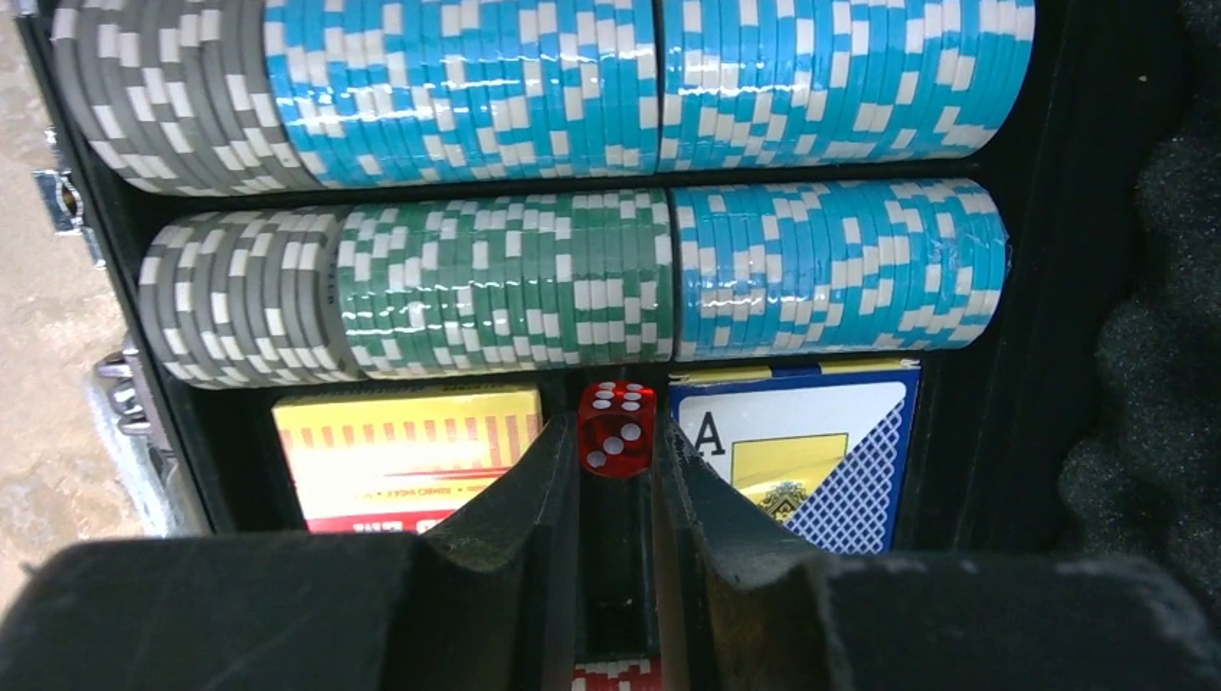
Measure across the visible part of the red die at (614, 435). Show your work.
Physical size ≈ 2.1 cm
Opposite edges: (611, 476), (620, 382)
Size in pixels = sqrt((620 - 611)^2 + (476 - 382)^2) = 94 px
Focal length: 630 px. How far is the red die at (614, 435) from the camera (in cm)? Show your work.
Depth = focal length * physical size / size in pixels = 630 * 2.1 / 94 = 14.1 cm
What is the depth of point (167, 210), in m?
0.13
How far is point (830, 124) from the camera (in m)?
0.12
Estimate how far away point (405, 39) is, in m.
0.11
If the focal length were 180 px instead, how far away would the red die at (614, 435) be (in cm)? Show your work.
Depth = focal length * physical size / size in pixels = 180 * 2.1 / 94 = 4.0 cm
